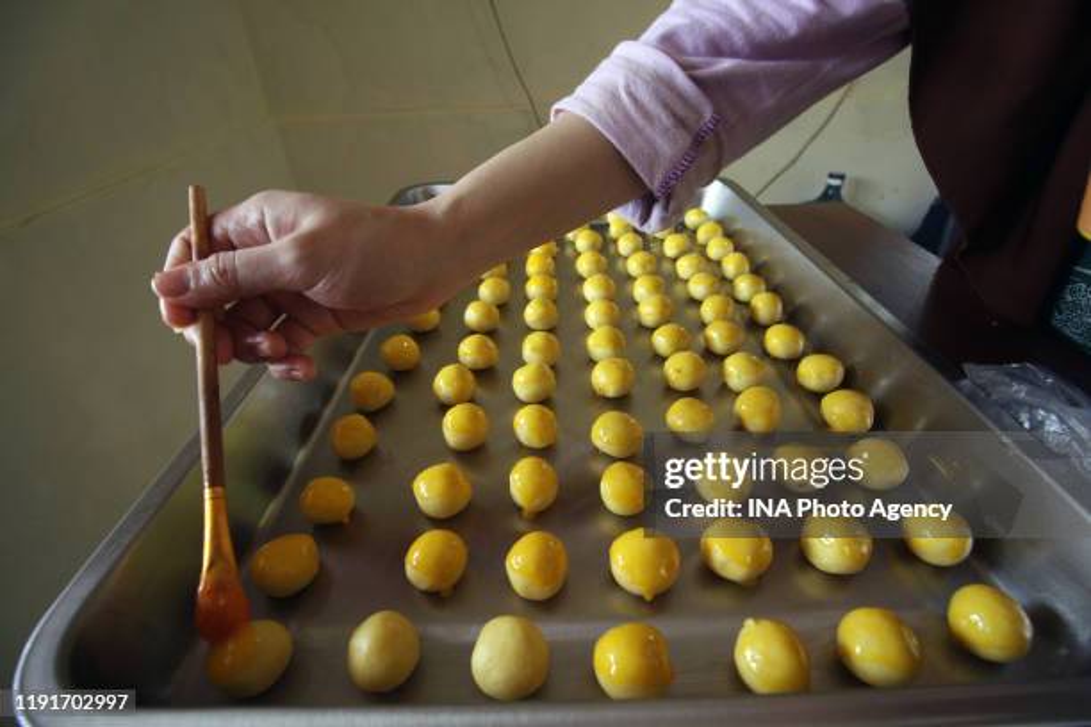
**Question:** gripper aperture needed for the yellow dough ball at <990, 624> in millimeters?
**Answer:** 20

